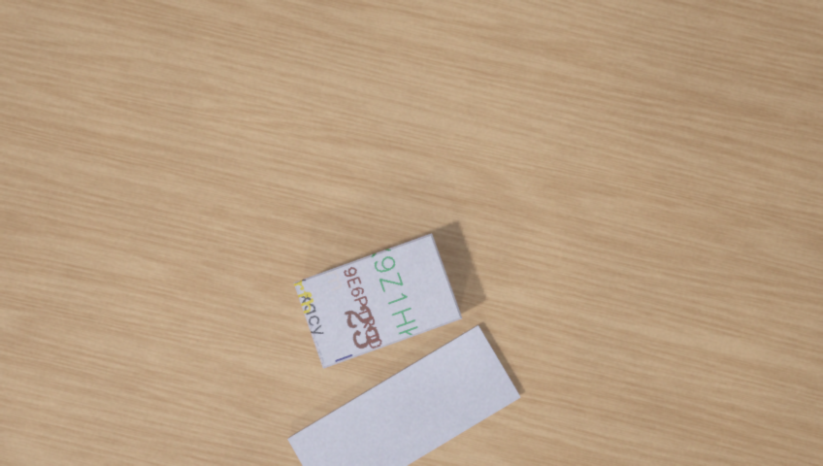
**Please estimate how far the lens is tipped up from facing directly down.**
about 4 deg

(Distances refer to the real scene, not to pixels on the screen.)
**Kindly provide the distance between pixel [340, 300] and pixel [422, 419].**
about 2.4in

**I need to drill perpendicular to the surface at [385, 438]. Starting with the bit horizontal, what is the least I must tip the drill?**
about 90 deg

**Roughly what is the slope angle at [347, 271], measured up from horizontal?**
about 2 deg

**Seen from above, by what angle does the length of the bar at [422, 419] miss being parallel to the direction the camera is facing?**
about 63 deg

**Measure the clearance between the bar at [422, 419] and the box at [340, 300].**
about 0.3in

